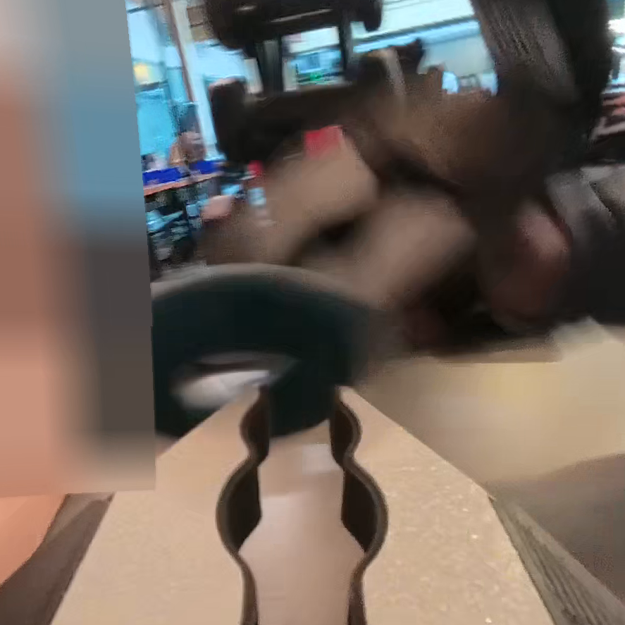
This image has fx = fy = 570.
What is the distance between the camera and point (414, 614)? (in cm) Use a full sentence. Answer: Seen from the camera, point (414, 614) lies at a depth of 6.8cm.
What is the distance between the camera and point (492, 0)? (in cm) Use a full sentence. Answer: Seen from the camera, point (492, 0) lies at a depth of 21.7cm.
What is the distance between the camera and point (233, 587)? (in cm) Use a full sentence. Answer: Seen from the camera, point (233, 587) lies at a depth of 7.2cm.
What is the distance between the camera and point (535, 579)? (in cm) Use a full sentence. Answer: Seen from the camera, point (535, 579) lies at a depth of 7.4cm.
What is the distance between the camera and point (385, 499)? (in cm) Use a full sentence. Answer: Seen from the camera, point (385, 499) lies at a depth of 9.2cm.
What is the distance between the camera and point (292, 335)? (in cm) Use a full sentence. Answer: Seen from the camera, point (292, 335) lies at a depth of 13.8cm.
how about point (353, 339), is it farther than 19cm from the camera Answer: No
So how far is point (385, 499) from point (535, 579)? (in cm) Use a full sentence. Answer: The estimated distance from point (535, 579) to point (385, 499) is 2.7cm.
